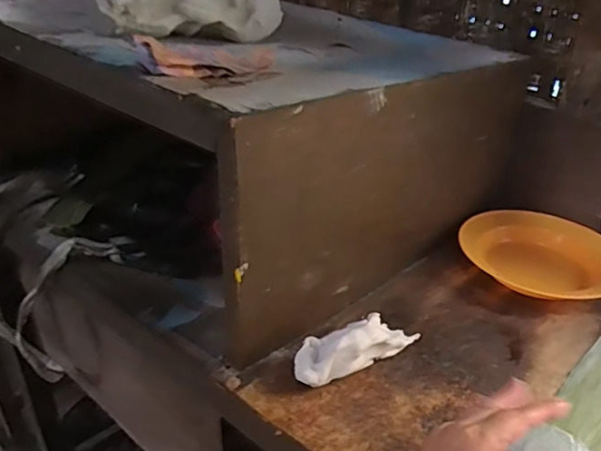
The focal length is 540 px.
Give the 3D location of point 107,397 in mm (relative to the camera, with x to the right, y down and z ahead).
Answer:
(-268, 252, 808)

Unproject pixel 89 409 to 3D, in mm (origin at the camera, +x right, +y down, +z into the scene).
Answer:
(-527, 482, 1453)

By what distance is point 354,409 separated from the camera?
0.46 m

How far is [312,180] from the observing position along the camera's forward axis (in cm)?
47.1

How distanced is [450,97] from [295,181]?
0.804 ft

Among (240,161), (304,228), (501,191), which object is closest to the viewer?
(240,161)

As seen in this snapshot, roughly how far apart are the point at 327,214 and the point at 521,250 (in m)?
0.32

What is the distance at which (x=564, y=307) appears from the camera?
0.60 metres

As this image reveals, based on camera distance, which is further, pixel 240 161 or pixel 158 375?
pixel 158 375

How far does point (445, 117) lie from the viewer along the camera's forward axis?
60.2cm

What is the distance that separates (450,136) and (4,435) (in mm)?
1289

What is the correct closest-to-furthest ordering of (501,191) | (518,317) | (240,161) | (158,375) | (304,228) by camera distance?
(240,161) < (304,228) < (518,317) < (158,375) < (501,191)

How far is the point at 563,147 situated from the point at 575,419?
440 millimetres

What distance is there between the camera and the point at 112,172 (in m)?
0.83

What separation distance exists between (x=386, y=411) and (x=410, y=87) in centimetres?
31.2

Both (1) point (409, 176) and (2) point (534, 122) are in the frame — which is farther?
(2) point (534, 122)

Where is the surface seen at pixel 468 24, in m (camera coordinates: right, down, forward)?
(0.312, -0.360, 0.982)

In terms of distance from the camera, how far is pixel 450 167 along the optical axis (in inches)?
25.80

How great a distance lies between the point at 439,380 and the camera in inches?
19.69

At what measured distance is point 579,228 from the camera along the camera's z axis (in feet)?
2.21

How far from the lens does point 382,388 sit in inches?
19.18

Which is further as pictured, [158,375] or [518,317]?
[158,375]

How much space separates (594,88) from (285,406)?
24.67 inches
